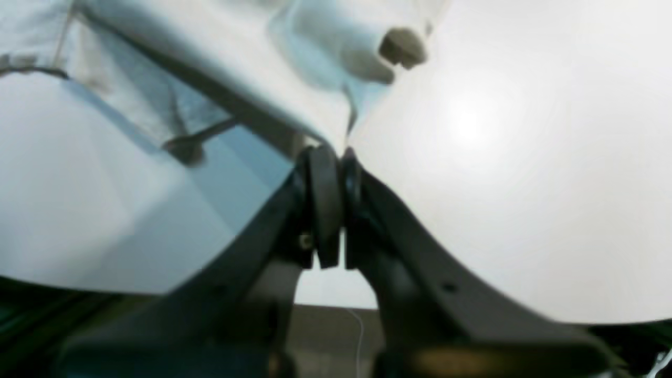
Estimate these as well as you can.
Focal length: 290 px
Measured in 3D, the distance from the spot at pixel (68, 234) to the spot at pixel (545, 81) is 28.9 cm.
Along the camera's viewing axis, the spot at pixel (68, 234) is 14.4 cm out.
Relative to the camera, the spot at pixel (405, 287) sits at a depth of 6.7 cm.
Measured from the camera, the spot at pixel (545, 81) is 18.4 cm away.
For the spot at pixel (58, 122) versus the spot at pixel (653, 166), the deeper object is the spot at pixel (653, 166).
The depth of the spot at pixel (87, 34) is 13.1 cm.
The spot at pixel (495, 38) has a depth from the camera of 17.7 cm.
